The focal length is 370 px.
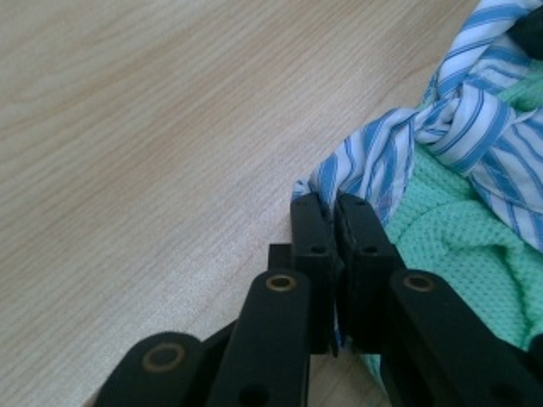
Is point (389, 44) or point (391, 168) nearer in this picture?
point (391, 168)

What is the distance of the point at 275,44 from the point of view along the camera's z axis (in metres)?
0.145

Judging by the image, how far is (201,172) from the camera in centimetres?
13.0

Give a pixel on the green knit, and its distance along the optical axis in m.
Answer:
(472, 263), 0.105 m

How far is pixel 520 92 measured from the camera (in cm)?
11.5

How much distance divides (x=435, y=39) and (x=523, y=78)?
0.149 feet

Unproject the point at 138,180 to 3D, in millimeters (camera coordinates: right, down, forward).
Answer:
(-45, -8, 128)

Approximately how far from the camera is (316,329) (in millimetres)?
80

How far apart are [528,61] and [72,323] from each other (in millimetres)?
168

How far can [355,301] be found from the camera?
0.076 metres

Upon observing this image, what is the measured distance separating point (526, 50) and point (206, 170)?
0.107 metres

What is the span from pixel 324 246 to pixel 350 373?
0.185ft

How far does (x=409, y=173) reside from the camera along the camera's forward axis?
10.3 centimetres

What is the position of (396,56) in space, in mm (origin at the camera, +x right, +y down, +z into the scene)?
(50, -59, 146)

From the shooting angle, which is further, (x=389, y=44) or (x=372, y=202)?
(x=389, y=44)

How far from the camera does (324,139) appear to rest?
5.30 inches

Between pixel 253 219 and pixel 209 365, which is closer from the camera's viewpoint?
pixel 209 365

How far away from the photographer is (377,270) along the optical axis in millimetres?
74
